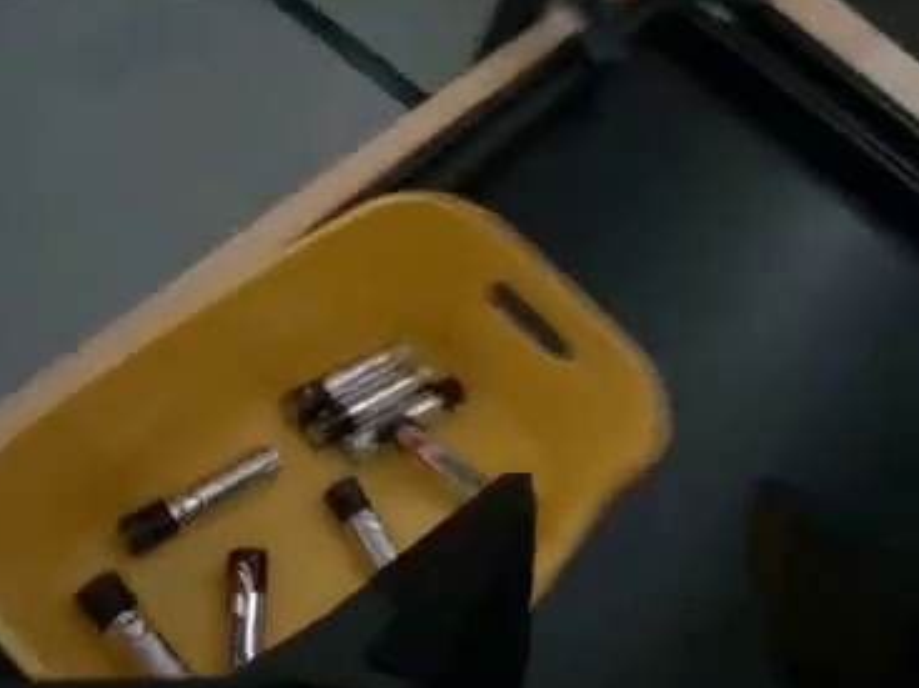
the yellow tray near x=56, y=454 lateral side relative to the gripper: left
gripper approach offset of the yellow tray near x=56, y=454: 62 millimetres
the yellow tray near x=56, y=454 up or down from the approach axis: down
